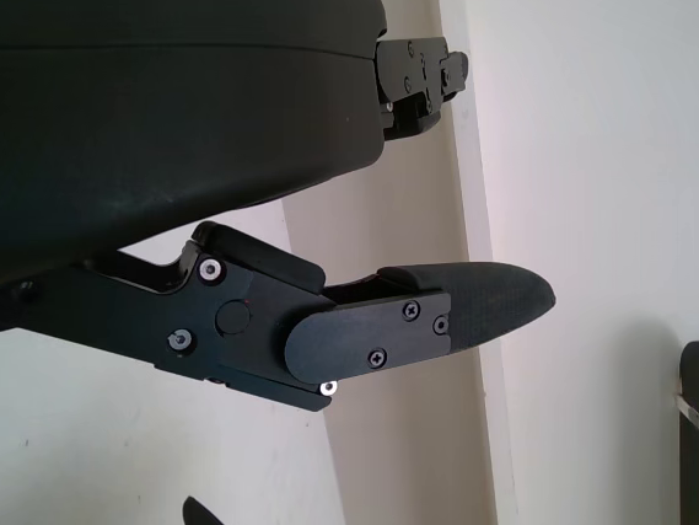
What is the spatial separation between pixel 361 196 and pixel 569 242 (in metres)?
0.200

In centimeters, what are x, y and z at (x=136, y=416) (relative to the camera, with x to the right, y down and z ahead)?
(-12.2, 8.8, 27.3)

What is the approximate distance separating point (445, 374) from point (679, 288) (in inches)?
9.10

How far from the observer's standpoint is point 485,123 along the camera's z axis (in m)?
0.436

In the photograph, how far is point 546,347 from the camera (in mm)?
476

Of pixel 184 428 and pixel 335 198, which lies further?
pixel 335 198

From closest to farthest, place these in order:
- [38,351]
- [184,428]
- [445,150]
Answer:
1. [38,351]
2. [184,428]
3. [445,150]

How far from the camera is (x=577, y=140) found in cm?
43.1

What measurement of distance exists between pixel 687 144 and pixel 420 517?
469mm

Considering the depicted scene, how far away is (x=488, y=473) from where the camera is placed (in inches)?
20.21

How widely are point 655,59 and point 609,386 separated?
301mm

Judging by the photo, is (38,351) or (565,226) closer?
(38,351)

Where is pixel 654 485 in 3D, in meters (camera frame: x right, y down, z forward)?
(0.309, 0.226, 0.489)

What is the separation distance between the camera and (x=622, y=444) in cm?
48.5

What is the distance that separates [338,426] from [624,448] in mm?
295

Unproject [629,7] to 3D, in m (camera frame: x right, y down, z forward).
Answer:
(0.234, -0.212, 0.403)

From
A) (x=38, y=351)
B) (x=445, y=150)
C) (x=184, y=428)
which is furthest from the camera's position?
(x=445, y=150)

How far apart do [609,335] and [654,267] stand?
74mm

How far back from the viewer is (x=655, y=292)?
44.7 cm

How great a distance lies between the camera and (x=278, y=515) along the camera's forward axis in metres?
0.415

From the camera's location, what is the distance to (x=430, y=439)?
1.726ft

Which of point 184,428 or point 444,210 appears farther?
point 444,210

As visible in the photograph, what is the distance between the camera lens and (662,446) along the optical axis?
0.477 meters
